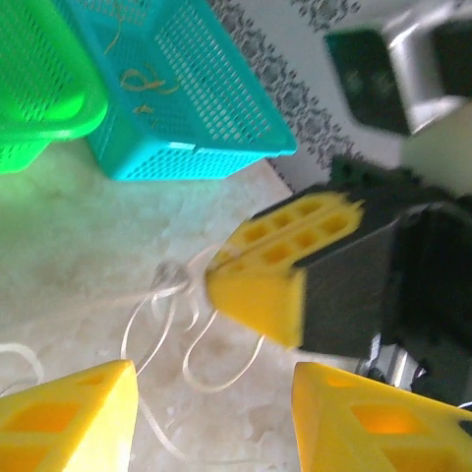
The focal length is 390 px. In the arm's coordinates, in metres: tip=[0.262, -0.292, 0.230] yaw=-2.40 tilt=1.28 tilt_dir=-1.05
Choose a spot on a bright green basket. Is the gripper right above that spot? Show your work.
Bright green basket: at (16, 92)
Where the gripper would land: below the picture
Gap right in the picture: about -0.104 m
Gap up in the picture: about 0.303 m
Picture right, in the arm's axes = (cos(yaw), sin(yaw)) = (cos(-2.40), sin(-2.40)) = (-0.737, -0.675)
Picture up, in the arm's axes = (-sin(yaw), cos(yaw)) = (0.675, -0.737)
Move = gap right * picture right + gap up * picture up = -0.104 * (-0.737, -0.675) + 0.303 * (0.675, -0.737) = (0.281, -0.153) m
Target = tip + move = (0.262, -0.292) + (0.281, -0.153) = (0.543, -0.445) m
Distance to move = sqrt(0.281^2 + (-0.153)^2) = 0.320 m
Lined up (within 0.02 m)? 0.320 >= 0.02, so no
